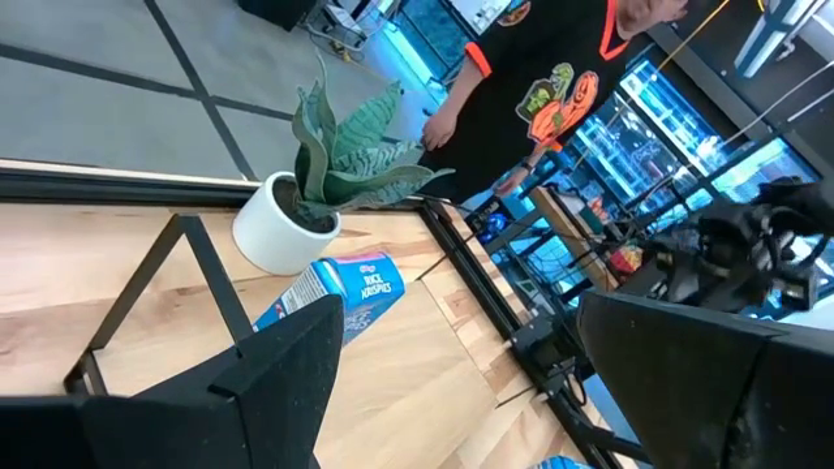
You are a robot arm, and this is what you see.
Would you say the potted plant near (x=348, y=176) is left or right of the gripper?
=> left
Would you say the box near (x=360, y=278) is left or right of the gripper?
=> left
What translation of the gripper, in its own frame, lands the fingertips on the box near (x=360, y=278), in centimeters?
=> 5.2 left, 6.8 down and 16.5 forward
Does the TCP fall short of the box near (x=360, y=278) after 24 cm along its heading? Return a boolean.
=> false
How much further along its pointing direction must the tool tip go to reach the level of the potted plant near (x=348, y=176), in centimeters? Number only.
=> 28.2
